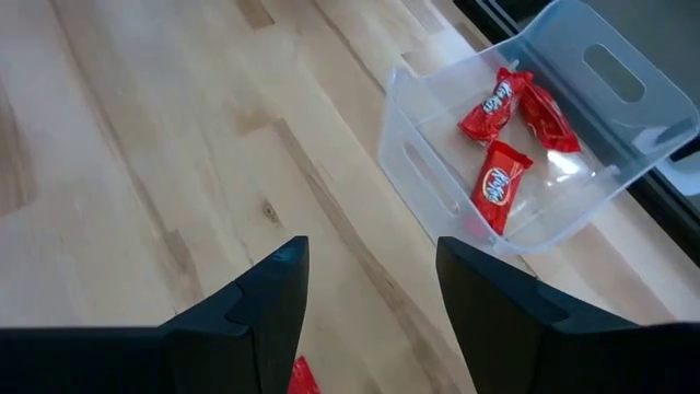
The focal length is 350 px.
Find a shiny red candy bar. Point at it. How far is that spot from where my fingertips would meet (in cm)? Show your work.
Where the fingertips would meet: at (384, 257), depth: about 10.9 cm
Shiny red candy bar: at (506, 163), depth: about 28.0 cm
Ahead = object depth - fingertip depth = 28.0 - 10.9 = 17.1 cm
Right of the fingertips: about 11.5 cm
Down from the fingertips: about -4.5 cm
Total distance = sqrt(ahead^2 + right^2 + down^2) = sqrt(17.1^2 + 11.5^2 + (-4.5)^2) = 21.1 cm
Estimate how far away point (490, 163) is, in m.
0.280
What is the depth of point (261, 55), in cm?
31.3
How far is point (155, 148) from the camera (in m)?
0.266
